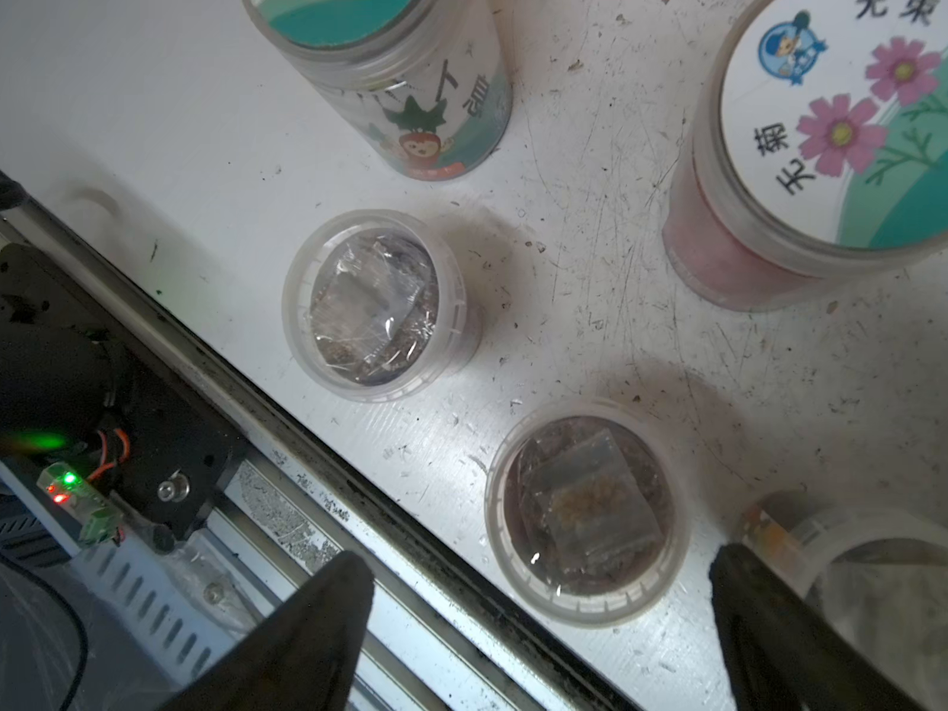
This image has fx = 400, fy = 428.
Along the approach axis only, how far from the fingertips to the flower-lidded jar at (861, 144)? 5.8 cm
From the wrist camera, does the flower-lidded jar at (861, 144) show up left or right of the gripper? Right
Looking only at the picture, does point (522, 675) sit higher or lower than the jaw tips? Lower
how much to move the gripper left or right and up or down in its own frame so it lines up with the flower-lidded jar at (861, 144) 8.9 cm to the right, 8.6 cm up
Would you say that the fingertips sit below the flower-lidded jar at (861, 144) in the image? Yes
